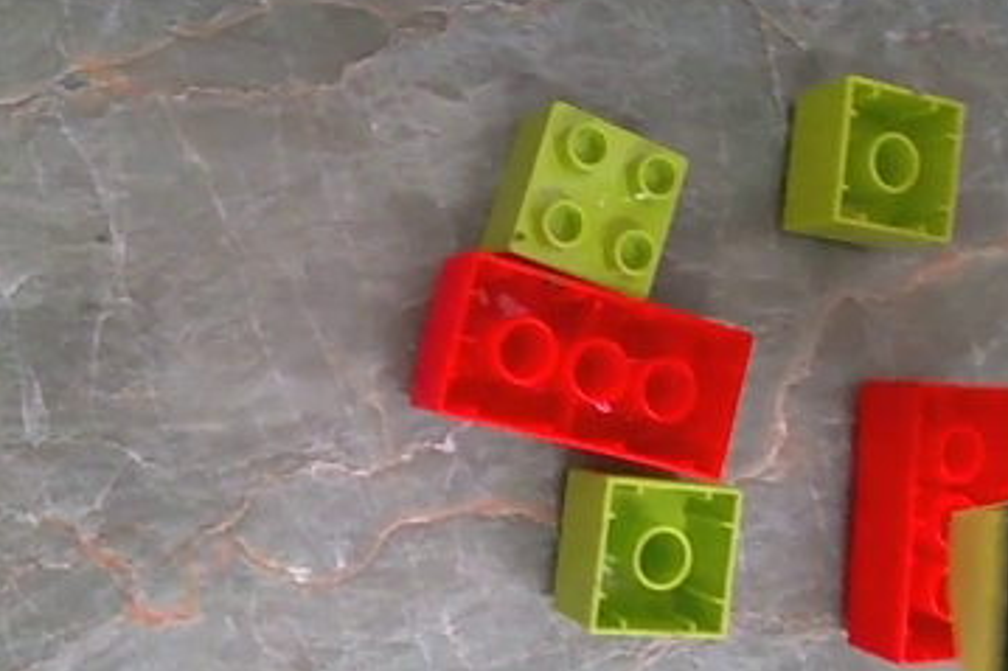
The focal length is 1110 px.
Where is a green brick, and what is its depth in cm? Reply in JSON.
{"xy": [650, 548], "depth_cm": 23.3}
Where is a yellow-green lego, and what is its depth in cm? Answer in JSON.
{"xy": [588, 197], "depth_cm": 21.8}
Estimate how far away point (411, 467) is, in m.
0.229
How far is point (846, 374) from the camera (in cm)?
26.4
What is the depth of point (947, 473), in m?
0.251
